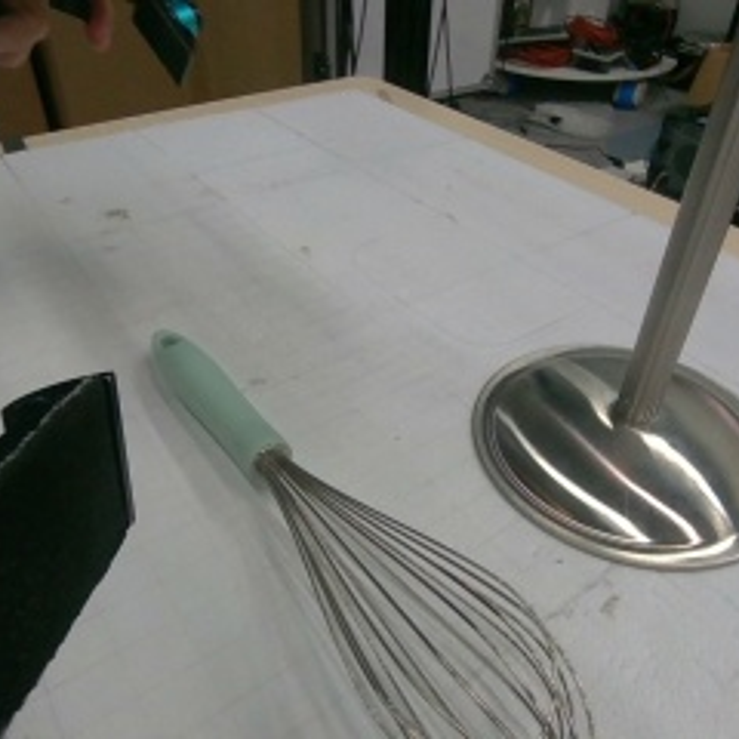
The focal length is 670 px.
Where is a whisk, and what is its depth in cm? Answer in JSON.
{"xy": [451, 654], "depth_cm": 23.6}
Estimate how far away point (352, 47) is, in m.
1.56
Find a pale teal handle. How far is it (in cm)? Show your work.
Position in the image: (198, 380)
Edges: (194, 417), (231, 385)
Span in pixels = √((231 − 194)² + (417 − 385)²) = 49 px
Physical span ≈ 2.3 cm
Depth = focal length × physical span ÷ span in pixels = 670 × 2.3 ÷ 49 = 31.4 cm
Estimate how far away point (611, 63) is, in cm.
273.3
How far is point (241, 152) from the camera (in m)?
0.62
